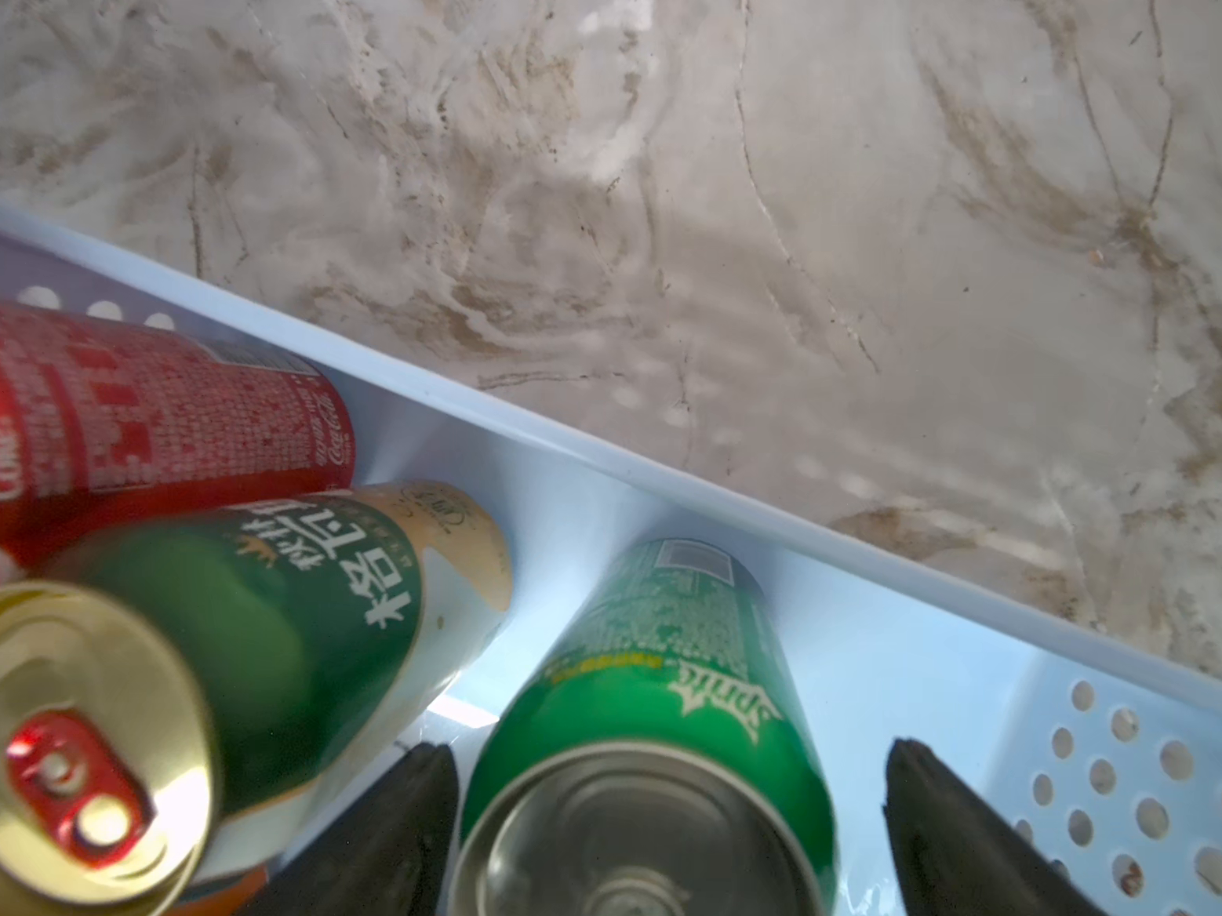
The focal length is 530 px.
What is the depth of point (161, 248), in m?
0.197
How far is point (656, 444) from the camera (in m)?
0.188
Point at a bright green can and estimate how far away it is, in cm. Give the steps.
Position in the image: (645, 675)
Edge pixels: (489, 739), (811, 739)
Size in pixels = 811 − 489 = 322 px
True size ≈ 5.1 cm
Distance = focal length × true size / size in pixels = 530 × 5.1 / 322 = 8.4 cm
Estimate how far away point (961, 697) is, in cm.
18.1
